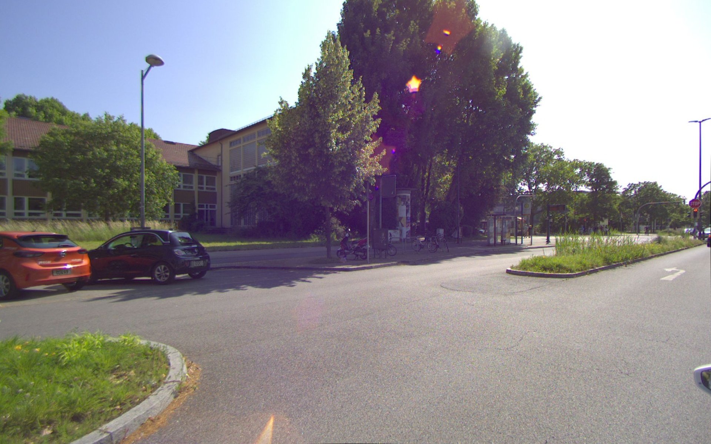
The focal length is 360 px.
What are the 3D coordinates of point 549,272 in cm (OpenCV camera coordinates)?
(534, 127, 1016)

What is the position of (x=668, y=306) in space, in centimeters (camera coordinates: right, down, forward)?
(560, 142, 657)

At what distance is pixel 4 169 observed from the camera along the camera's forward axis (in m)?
33.9

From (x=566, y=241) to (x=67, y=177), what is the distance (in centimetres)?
2988

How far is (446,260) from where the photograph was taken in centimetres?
1598

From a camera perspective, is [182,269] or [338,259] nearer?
[182,269]

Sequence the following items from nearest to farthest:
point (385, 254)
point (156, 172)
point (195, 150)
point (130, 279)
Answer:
point (130, 279) < point (385, 254) < point (156, 172) < point (195, 150)

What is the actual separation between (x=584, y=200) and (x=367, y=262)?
76522 millimetres

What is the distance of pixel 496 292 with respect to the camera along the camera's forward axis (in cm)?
750

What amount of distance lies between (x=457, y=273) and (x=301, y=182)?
739 cm

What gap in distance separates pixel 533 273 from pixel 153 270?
10424 mm

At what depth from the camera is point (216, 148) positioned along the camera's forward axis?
4834cm

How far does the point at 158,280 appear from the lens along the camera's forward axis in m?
9.55

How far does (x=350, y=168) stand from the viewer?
13799 mm

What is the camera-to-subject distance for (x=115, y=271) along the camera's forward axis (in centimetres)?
987

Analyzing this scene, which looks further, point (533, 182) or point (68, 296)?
point (533, 182)

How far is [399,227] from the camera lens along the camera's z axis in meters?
29.8

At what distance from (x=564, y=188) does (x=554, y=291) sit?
252ft

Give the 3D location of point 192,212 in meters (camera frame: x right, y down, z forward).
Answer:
(-20.63, -1.48, 45.43)

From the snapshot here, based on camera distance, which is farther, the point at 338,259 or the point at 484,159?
the point at 484,159

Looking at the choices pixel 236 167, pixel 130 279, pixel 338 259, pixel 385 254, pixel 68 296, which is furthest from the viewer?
pixel 236 167

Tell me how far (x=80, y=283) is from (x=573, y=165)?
8883 centimetres

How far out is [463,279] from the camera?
908 cm
